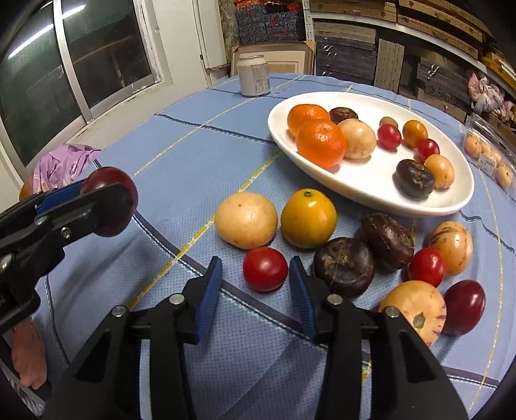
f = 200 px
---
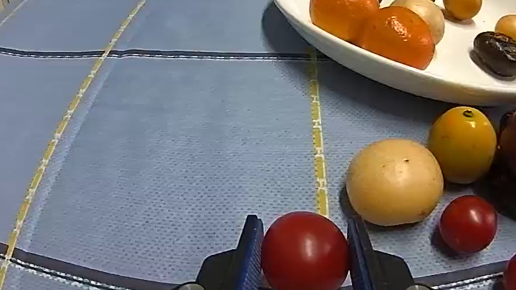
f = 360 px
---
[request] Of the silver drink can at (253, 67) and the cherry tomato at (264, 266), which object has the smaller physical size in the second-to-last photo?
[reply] cherry tomato
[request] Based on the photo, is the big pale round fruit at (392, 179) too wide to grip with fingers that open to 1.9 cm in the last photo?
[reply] Yes
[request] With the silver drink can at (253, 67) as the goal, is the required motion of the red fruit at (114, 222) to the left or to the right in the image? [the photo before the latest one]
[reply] right
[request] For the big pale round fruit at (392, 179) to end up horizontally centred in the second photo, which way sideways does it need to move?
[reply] left
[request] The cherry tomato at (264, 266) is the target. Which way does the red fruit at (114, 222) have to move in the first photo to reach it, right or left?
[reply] right
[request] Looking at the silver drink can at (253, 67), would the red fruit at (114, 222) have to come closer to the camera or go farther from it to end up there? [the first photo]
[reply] farther
